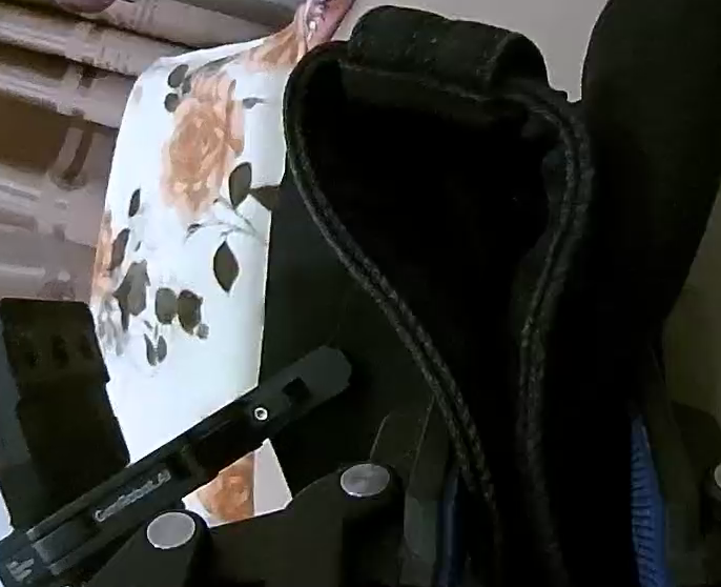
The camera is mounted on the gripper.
How far into the scene is the spot at pixel (309, 12), counting from the camera (millimetres)? A rough figure will do. Number only.
Answer: 629
Tell me if the spot at pixel (143, 97) is farther away than the spot at pixel (328, 493). Write 1 for yes and 0 for no.
Answer: 1
Guess how far the spot at pixel (715, 113) is from the lens. In millimetres, please. A rough figure will do. Number only.
Answer: 100
How far does the spot at pixel (715, 113) sit from the spot at pixel (680, 586) (millimetres)? A rough figure will do. Number only.
Answer: 81
what is distance of the spot at pixel (656, 429) to the camera
In millimetres, please. A rough figure will do. Number only.
Answer: 90
